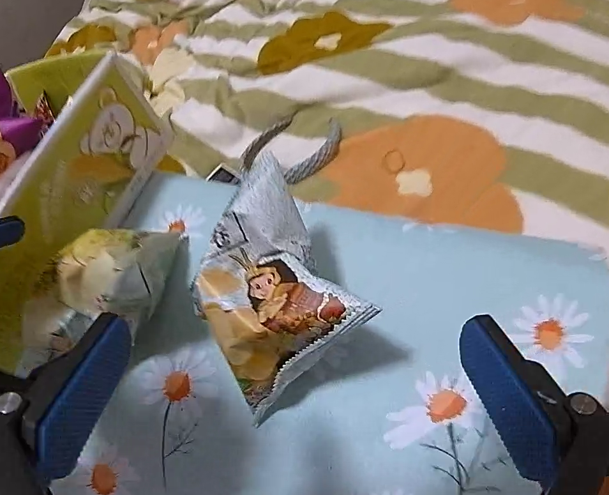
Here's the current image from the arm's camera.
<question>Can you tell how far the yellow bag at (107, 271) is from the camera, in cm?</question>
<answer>Estimated at 21.7 cm.</answer>
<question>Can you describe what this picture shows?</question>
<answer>Two dark gripper fingers with blue pads reach over a light blue daisy-patterned surface holding small shiny packets, with a yellow-green box on the left and striped, flowered bedding behind.</answer>
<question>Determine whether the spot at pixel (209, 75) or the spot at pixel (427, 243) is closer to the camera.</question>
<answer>It looks like the spot at pixel (427, 243) is nearer.</answer>
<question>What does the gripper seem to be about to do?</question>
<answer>It seems to be about to pick up the small packet with a cartoon character on it.</answer>
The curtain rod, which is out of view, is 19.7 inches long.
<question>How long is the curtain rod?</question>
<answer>19.7 inches</answer>
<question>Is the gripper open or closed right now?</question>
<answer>The gripper is open.</answer>
